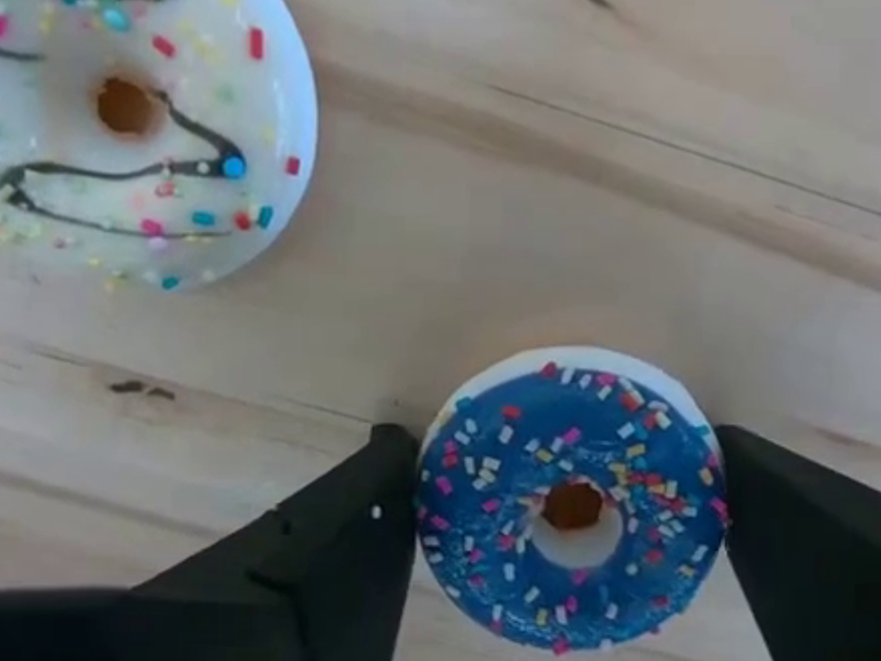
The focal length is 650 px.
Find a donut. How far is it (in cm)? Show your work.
Pixel: (571, 483)
Endpoints: (419, 519), (720, 479)
Size in pixels = √((720 − 419)² + (519 − 479)²) = 304 px
True size ≈ 4.3 cm
Depth = focal length × true size / size in pixels = 650 × 4.3 / 304 = 9.2 cm
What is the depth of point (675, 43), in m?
0.09
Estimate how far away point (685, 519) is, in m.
0.09
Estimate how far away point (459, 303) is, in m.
0.10
